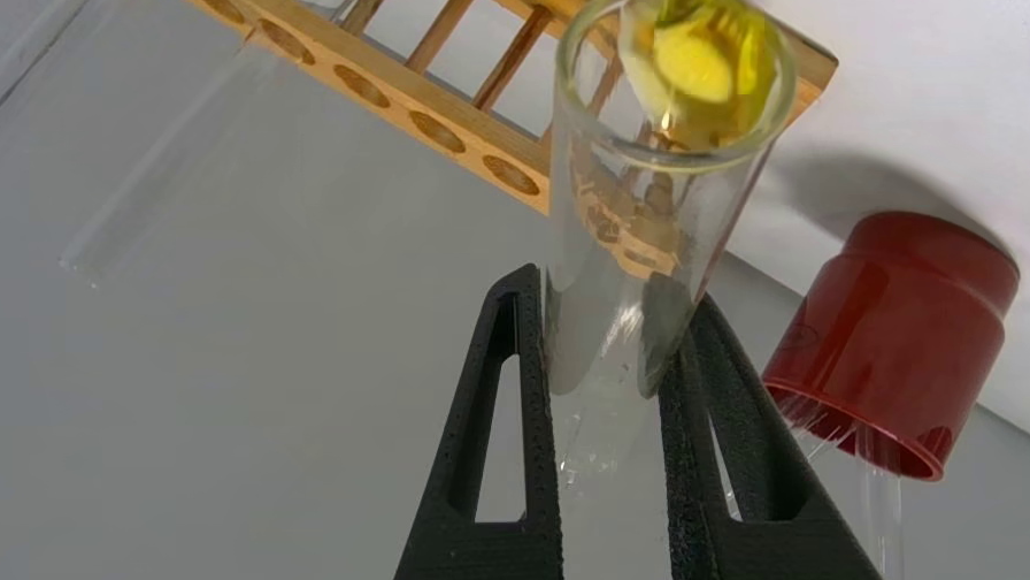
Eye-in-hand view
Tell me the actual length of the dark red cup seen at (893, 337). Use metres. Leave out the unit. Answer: 0.112
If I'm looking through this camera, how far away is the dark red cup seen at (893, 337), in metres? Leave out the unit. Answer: 0.285
